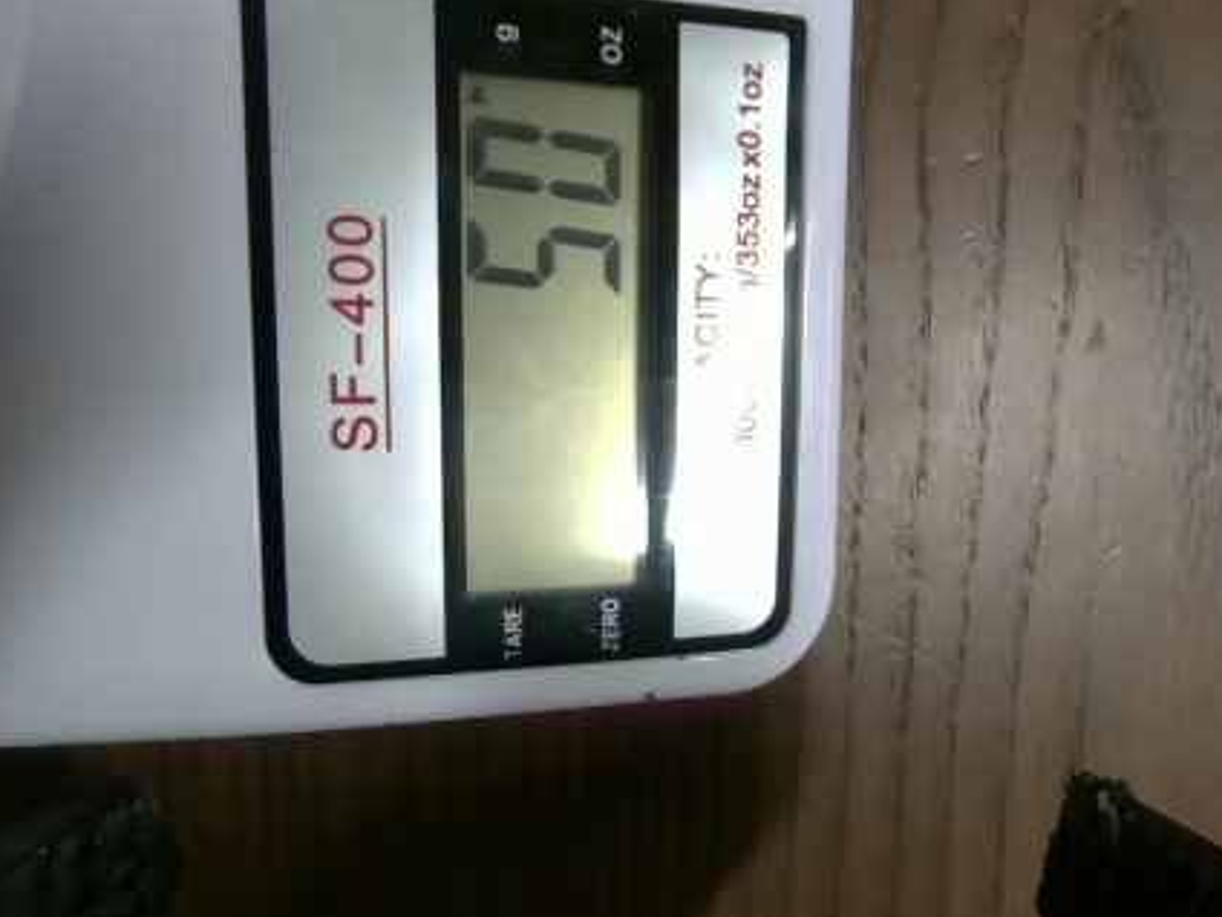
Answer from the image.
Would the robot find the display located at column 546, row 131 narrow enough for its fingers, which open to 0.04 meters? (yes/no) Yes
Left or right: in which direction does the white scale located at column 347, row 451 need to move to be horizontally centred, with the camera kept still? Right
Going by the photo, to move the white scale located at column 347, row 451 to where the display located at column 546, row 131 is, would you go right or left? Right
To reach the white scale located at column 347, row 451 in this image, which way should the display located at column 546, row 131 go vertically? Down
